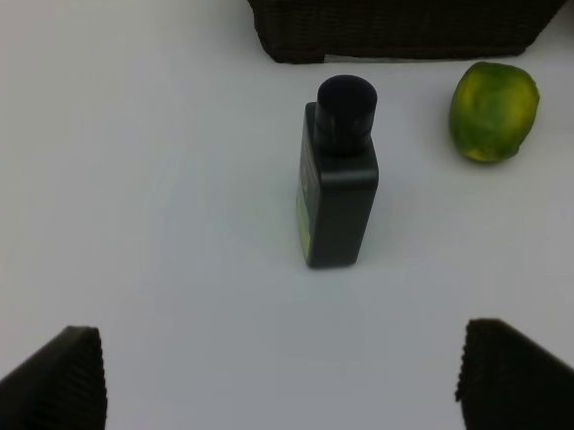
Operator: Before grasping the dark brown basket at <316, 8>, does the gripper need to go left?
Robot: Nope
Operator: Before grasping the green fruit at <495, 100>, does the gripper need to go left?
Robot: Nope
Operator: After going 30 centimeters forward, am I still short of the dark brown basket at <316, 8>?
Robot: Yep
